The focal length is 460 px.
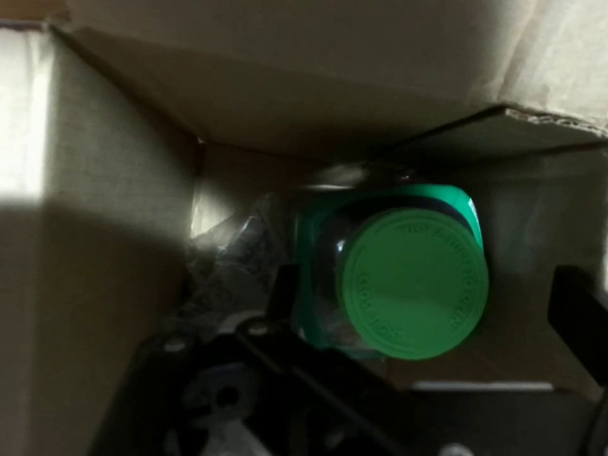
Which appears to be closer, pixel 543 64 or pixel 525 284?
pixel 543 64

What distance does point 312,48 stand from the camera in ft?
0.41

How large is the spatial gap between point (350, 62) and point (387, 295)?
0.278ft

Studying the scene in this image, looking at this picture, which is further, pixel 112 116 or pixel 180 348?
pixel 112 116

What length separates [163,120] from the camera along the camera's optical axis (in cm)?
21.9

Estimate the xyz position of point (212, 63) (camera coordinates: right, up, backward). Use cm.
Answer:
(-2.6, 4.7, -13.4)

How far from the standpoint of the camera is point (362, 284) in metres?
0.17

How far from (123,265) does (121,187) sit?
3.5 cm

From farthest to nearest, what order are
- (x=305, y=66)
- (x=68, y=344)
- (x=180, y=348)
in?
(x=68, y=344) → (x=305, y=66) → (x=180, y=348)

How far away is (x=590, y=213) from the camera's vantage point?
0.15 metres

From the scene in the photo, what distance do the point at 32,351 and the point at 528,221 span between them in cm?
17.6

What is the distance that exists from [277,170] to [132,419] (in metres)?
0.23

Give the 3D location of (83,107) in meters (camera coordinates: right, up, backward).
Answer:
(-0.068, 0.037, -0.149)

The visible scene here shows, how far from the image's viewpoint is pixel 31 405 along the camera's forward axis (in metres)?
0.14

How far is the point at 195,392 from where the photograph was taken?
0.355 ft

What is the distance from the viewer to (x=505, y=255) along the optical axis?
0.19 metres

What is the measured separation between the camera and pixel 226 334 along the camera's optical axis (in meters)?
0.12

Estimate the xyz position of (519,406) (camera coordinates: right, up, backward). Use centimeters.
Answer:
(4.2, -3.5, -8.8)

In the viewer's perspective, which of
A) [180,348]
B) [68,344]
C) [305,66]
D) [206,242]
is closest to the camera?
[180,348]

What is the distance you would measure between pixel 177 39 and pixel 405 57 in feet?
0.20

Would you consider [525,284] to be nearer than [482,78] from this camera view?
No

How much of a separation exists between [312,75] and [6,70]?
0.269 ft

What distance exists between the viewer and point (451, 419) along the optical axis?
8.0 cm
